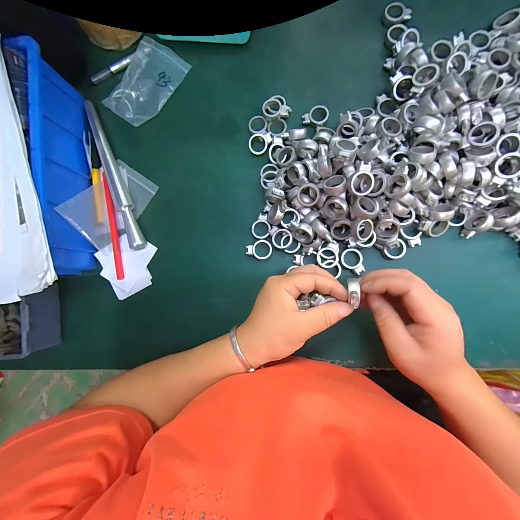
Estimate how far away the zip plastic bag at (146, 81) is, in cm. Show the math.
Edge pixels: (170, 48), (119, 117)
Physical size ≈ 12.6 cm
Apparent size = √((170 − 119)² + (117 − 48)²) = 86 px
Focal length ≈ 240 px
Depth = focal length × physical size / apparent size = 240 × 12.6 / 86 = 35.2 cm
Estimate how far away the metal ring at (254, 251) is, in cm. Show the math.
Edge pixels: (246, 250), (272, 250)
Physical size ≈ 3.5 cm
Apparent size = 272 − 246 = 26 px
Depth = focal length × physical size / apparent size = 240 × 3.5 / 26 = 32.3 cm
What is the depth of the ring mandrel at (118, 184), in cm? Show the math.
Edge pixels: (87, 100), (139, 249)
Physical size ≈ 22.7 cm
Apparent size = √((139 − 87)² + (249 − 100)²) = 158 px
Depth = focal length × physical size / apparent size = 240 × 22.7 / 158 = 34.5 cm
